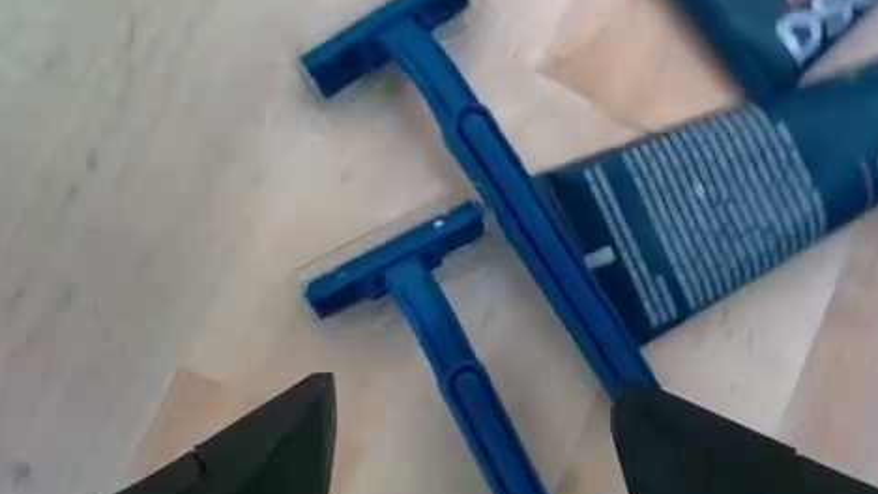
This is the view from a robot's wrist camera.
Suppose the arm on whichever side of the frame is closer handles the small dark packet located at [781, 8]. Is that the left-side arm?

no

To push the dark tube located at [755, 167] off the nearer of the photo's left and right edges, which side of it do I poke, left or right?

left

